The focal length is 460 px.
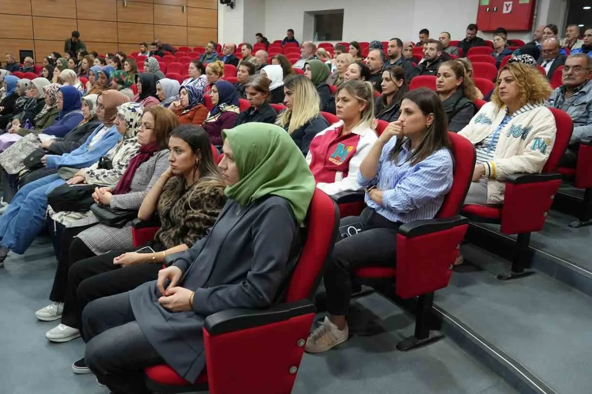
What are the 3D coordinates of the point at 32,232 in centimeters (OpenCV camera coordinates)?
(-149, 20, 251)

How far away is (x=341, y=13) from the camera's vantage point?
36.6ft

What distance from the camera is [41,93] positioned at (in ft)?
14.3

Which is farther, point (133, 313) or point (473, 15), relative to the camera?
point (473, 15)

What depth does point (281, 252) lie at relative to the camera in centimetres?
119

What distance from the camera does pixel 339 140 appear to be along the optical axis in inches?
94.6

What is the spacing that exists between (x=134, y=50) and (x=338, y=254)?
41.6 ft

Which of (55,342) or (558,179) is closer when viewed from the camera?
(55,342)

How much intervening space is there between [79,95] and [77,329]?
2.52 meters

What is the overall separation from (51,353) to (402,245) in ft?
4.88

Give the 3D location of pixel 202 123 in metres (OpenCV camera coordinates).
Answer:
(-0.71, -0.56, 3.42)

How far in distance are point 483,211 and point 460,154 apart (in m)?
0.57

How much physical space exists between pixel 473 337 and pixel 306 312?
0.98 m

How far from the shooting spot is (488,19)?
8053mm

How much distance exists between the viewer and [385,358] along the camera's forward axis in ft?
6.04

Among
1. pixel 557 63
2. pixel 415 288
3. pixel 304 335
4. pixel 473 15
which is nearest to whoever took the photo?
pixel 304 335

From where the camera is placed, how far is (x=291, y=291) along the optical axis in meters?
1.27

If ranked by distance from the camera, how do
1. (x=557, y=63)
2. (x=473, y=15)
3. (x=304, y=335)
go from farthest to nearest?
(x=473, y=15) → (x=557, y=63) → (x=304, y=335)

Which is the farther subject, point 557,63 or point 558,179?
point 557,63

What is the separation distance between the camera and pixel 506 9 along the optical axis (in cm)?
775

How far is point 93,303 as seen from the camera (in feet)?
4.85

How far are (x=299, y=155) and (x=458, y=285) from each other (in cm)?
135

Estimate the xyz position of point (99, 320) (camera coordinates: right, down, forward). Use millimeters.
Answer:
(-637, 399, 1453)
